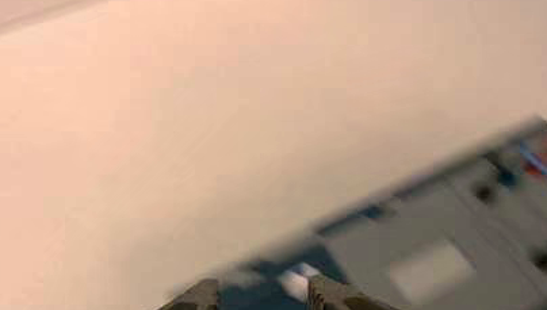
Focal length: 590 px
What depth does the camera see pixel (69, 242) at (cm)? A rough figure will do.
Estimated at 44 cm.
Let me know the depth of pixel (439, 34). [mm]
Somewhere near 620 mm.
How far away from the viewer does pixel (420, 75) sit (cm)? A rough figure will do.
58 cm from the camera.
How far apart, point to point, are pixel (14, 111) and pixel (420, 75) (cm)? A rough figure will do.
It comes to 38 cm.
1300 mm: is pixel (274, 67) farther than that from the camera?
no
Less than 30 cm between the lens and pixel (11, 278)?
no
